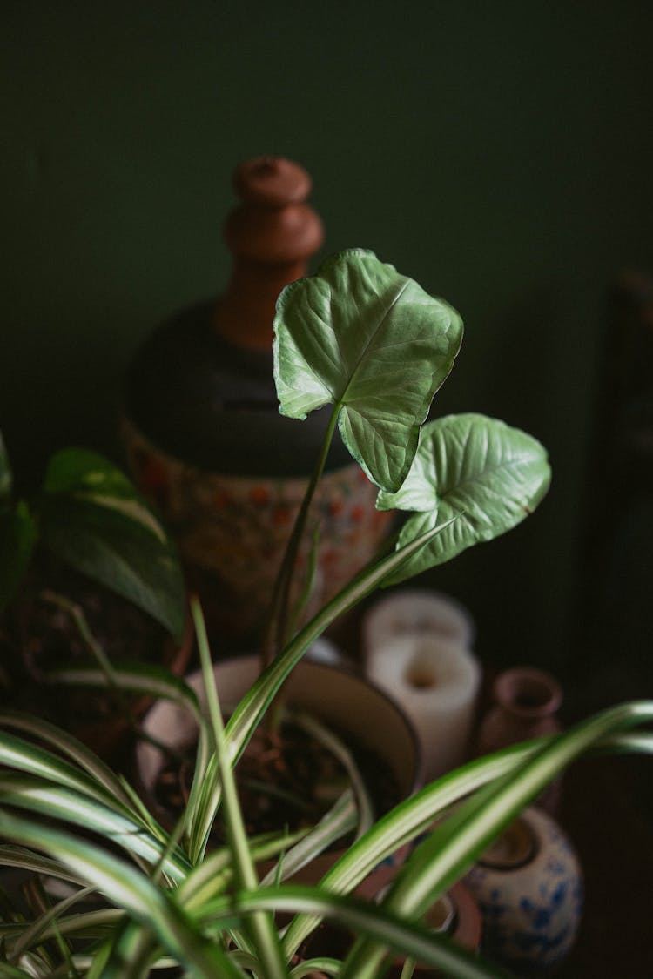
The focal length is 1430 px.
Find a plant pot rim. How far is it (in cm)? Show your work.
Location: (319, 687)
Edge pixels: (143, 719), (401, 707)
Apparent size = sqrt((401 - 143)**2 + (719 - 707)**2) = 258 px
Physical size ~ 12.2 cm
Depth = focal length * physical size / apparent size = 1430 * 12.2 / 258 = 67.6 cm
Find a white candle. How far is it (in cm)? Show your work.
Location: (431, 694)
Edge pixels: (407, 636), (459, 764)
Apparent size = sqrt((459 - 407)**2 + (764 - 636)**2) = 138 px
Physical size ~ 7.8 cm
Depth = focal length * physical size / apparent size = 1430 * 7.8 / 138 = 80.8 cm
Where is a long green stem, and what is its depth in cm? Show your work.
Location: (291, 555)
Edge pixels: (264, 668), (336, 405)
Apparent size = sqrt((336 - 264)**2 + (668 - 405)**2) = 273 px
Physical size ~ 11.6 cm
Depth = focal length * physical size / apparent size = 1430 * 11.6 / 273 = 60.8 cm
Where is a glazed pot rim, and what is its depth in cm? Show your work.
Location: (316, 672)
Edge pixels: (156, 701), (407, 713)
Apparent size = sqrt((407 - 156)**2 + (713 - 701)**2) = 251 px
Physical size ~ 11.9 cm
Depth = focal length * physical size / apparent size = 1430 * 11.9 / 251 = 67.8 cm
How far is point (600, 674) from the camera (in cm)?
108.6
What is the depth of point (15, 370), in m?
0.823
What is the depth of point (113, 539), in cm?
65.1
